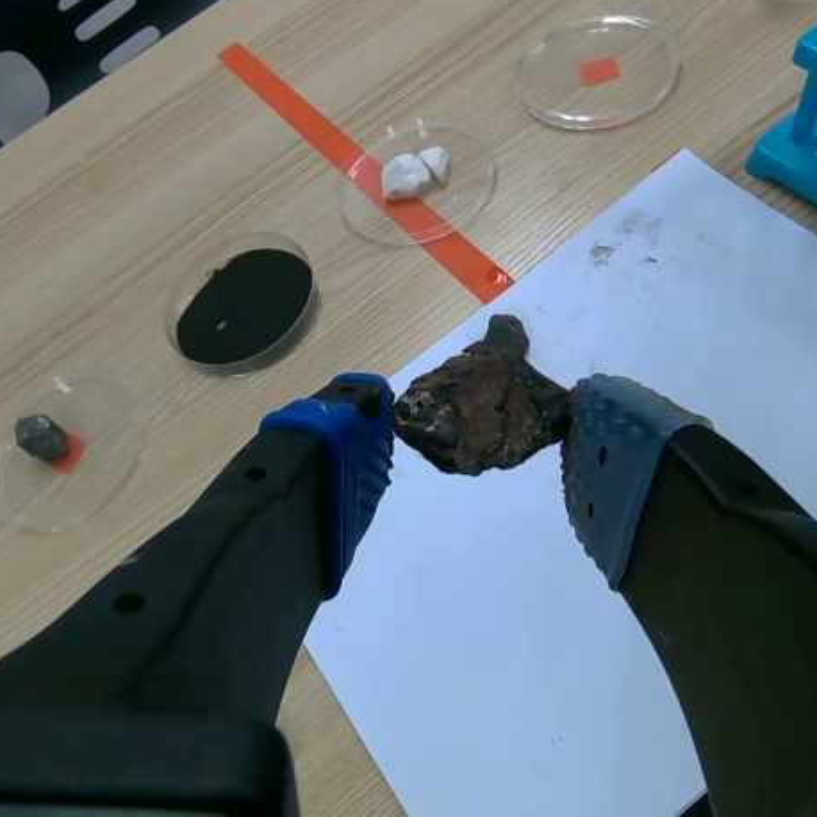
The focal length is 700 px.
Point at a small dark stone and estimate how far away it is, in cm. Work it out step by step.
Location: (40, 434)
Edges: (22, 419), (61, 458)
Size in the image = √((61 − 22)² + (458 − 419)²) = 55 px
Physical size ≈ 3.0 cm
Depth = focal length × physical size / size in the image = 700 × 3.0 / 55 = 38.2 cm
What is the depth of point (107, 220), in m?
0.467
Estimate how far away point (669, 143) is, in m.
0.378
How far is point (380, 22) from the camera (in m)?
0.494
